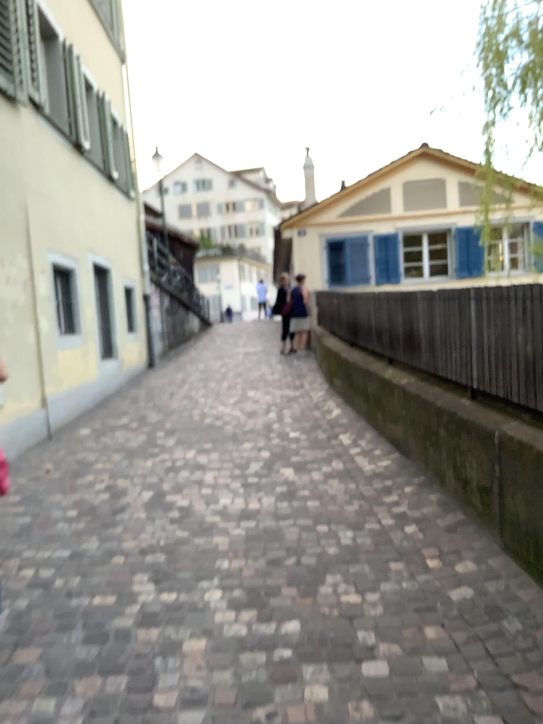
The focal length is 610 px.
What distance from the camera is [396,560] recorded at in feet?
10.0

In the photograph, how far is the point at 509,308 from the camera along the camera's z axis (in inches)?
120

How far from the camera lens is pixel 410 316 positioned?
4.73 m

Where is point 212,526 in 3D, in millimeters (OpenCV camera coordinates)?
(-335, 990, 3529)

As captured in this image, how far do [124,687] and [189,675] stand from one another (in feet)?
0.75

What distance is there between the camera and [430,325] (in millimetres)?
4258

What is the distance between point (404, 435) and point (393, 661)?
261 cm

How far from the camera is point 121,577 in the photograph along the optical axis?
9.73 ft

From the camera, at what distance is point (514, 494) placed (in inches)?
116

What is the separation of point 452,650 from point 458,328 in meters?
1.97

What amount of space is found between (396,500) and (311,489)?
0.58 metres

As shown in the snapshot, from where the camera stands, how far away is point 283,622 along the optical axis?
253cm

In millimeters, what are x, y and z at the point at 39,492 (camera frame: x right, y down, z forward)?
(-1564, 936, 4156)

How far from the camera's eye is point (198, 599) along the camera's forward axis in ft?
8.96

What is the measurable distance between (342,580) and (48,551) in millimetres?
1562

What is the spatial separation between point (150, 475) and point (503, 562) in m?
2.54

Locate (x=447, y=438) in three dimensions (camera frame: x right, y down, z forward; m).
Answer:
(1.09, 0.52, 3.79)

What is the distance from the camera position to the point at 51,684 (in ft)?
7.17
